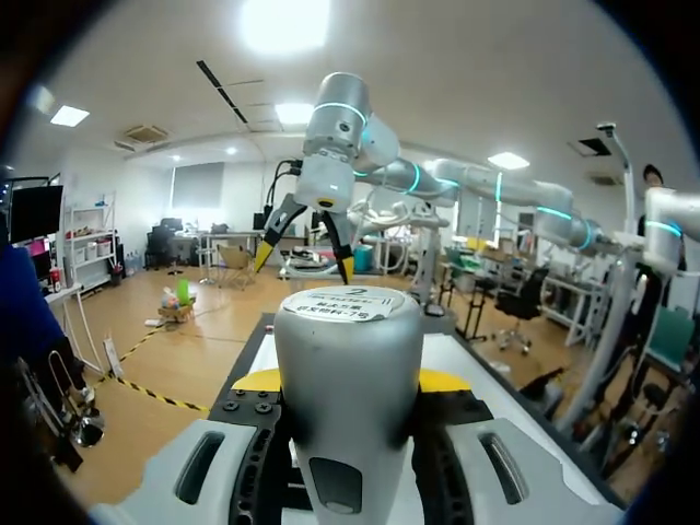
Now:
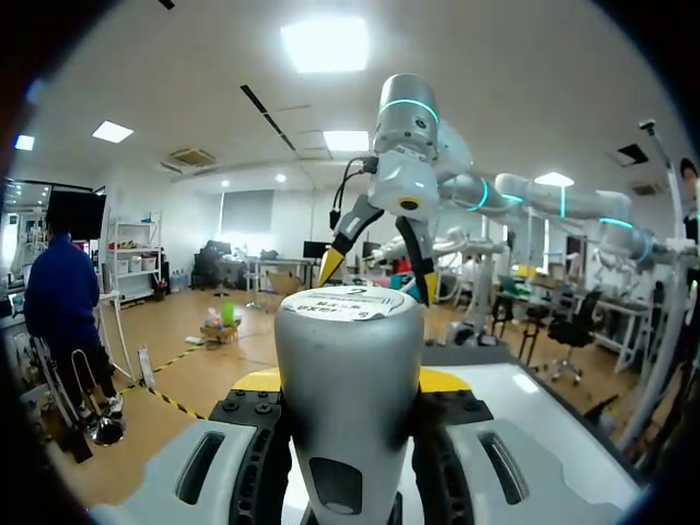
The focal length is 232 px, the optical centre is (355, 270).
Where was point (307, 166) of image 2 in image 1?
[258, 138]
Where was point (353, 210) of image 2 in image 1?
[282, 207]
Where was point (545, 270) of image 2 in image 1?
[495, 244]
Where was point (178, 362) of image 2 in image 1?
[141, 347]
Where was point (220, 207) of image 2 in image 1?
[171, 182]
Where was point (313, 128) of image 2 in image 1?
[265, 101]
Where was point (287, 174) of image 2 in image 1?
[237, 146]
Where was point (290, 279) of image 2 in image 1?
[240, 252]
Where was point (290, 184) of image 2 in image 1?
[240, 156]
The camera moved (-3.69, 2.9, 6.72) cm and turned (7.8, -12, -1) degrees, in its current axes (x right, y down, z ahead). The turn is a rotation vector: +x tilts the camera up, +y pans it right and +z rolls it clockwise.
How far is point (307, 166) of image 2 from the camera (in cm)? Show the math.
In image 1: (258, 138)
Lens distortion: too large to triangulate
Depth by eye ≈ 379.3 cm
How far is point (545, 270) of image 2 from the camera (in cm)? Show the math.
In image 1: (495, 244)
Lens distortion: too large to triangulate
Depth by eye ≈ 362.1 cm
